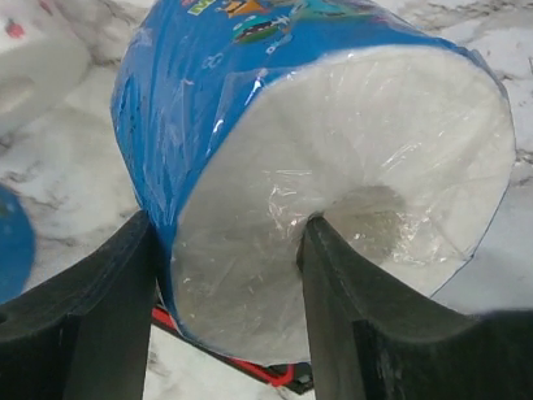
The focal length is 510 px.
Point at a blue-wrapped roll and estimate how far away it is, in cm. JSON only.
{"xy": [277, 101], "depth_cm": 10.7}
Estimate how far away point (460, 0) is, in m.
0.317
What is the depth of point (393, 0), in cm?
32.2
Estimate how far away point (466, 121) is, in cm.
12.7
